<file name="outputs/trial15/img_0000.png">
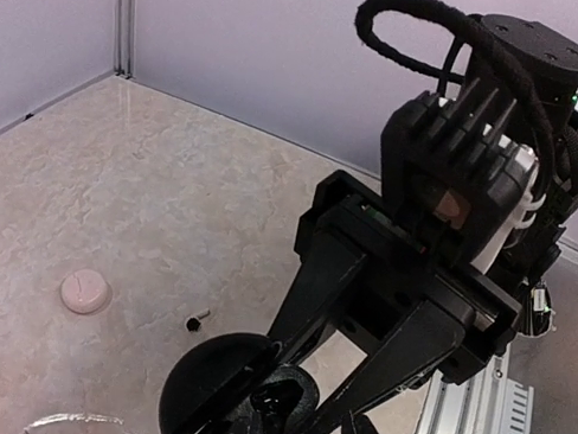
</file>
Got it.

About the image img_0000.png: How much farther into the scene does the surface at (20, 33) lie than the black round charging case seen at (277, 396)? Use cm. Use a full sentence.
Along the optical axis, the surface at (20, 33) is offset behind the black round charging case seen at (277, 396) by 42.4 cm.

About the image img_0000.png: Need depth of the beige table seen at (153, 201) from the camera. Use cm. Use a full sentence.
Measured from the camera, the beige table seen at (153, 201) is 51.4 cm away.

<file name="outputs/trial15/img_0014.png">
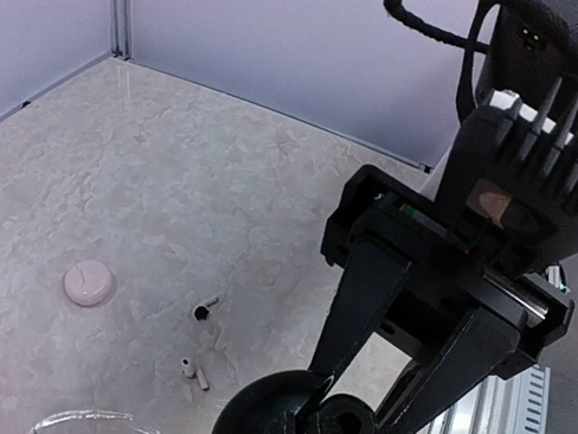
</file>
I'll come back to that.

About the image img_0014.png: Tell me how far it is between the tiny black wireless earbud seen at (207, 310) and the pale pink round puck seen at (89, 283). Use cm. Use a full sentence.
In the real scene, the tiny black wireless earbud seen at (207, 310) and the pale pink round puck seen at (89, 283) are separated by 11.7 cm, point to point.

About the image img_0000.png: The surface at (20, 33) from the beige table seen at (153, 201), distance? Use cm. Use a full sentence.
The 3D distance between the surface at (20, 33) and the beige table seen at (153, 201) comes to 39.2 cm.

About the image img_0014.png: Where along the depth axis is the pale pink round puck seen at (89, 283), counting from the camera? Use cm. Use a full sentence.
The photo places the pale pink round puck seen at (89, 283) at a depth of 36.7 cm.

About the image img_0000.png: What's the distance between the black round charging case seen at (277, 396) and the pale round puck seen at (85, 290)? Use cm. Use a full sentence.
distance from the black round charging case seen at (277, 396) to the pale round puck seen at (85, 290) is roughly 32.4 cm

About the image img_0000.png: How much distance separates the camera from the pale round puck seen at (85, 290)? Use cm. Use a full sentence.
The distance between the lens and the pale round puck seen at (85, 290) is 37.8 cm.

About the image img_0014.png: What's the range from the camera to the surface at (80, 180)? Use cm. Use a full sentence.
The camera sees the surface at (80, 180) at a depth of 48.6 cm.

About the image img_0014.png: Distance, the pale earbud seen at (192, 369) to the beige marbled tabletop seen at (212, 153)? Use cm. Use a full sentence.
The straight-line distance between the pale earbud seen at (192, 369) and the beige marbled tabletop seen at (212, 153) is 30.4 cm.

